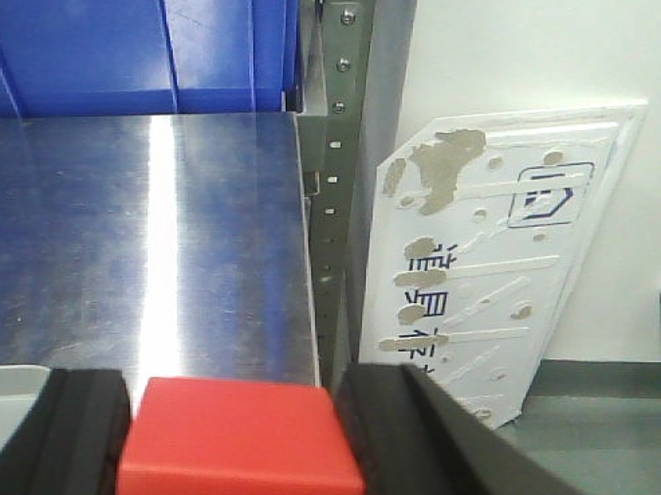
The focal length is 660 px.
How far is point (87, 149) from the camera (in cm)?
53.3
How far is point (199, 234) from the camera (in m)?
0.456
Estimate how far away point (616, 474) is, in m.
1.172
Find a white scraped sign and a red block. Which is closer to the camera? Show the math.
White scraped sign: at (490, 201), depth ≈ 88.3 cm
Red block: at (242, 483), depth ≈ 8.7 cm
Depths: 8.7 < 88.3
Closer: red block
